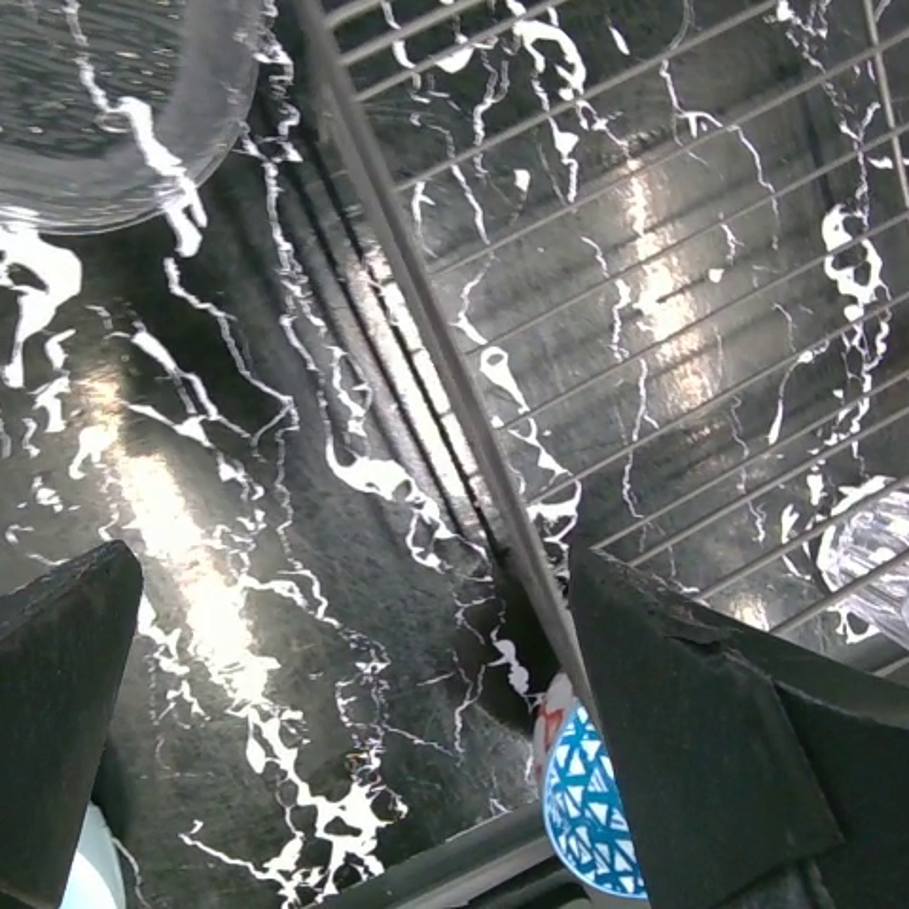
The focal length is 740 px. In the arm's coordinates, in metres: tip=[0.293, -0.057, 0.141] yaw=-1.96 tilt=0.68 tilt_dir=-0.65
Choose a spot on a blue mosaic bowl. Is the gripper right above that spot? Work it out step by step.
Blue mosaic bowl: pixel (584, 815)
Where the gripper would land: (290, 439)
Gap right in the image ≈ 0.099 m
Gap up in the image ≈ -0.131 m
Image right, in the arm's axes = (cos(yaw), sin(yaw)) = (cos(-1.96), sin(-1.96)) = (-0.379, -0.925)
Image up, in the arm's axes = (-sin(yaw), cos(yaw)) = (0.925, -0.379)
Move = gap right × image right + gap up × image up = 0.099 × (-0.379, -0.925) + (-0.131) × (0.925, -0.379) = (-0.159, -0.042) m
New position = tip + move = (0.293, -0.057) + (-0.159, -0.042) = (0.134, -0.099) m
Distance to move = √((-0.159)² + (-0.042)²) = 0.164 m
Lined up (within 0.02 m)? 0.164 ≥ 0.02, so no
